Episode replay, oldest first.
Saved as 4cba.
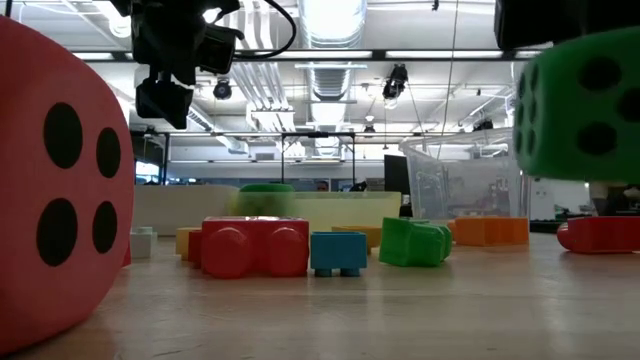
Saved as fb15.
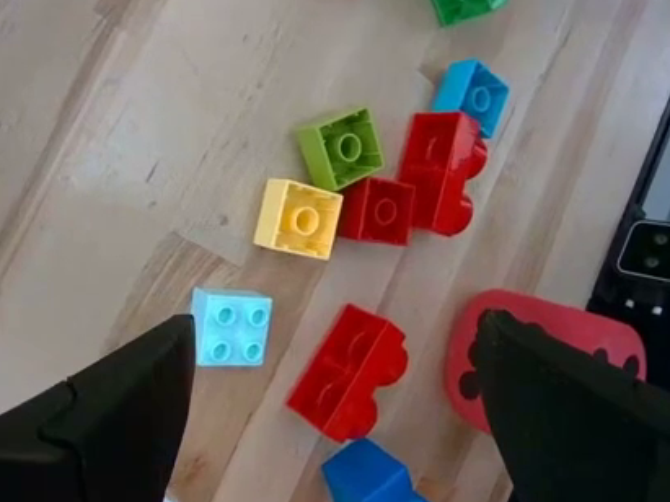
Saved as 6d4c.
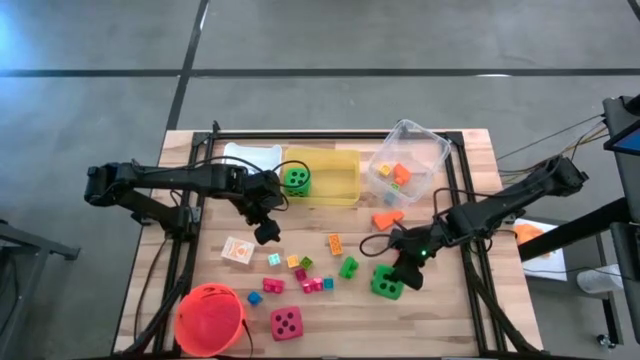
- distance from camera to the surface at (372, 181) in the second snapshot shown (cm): 26
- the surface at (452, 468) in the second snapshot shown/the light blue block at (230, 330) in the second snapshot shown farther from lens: surface at (452, 468) in the second snapshot shown
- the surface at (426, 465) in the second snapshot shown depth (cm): 34
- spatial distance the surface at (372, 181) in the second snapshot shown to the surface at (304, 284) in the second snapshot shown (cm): 6
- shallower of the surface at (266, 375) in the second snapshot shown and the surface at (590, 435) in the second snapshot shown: surface at (590, 435) in the second snapshot shown
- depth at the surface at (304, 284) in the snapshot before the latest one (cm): 27
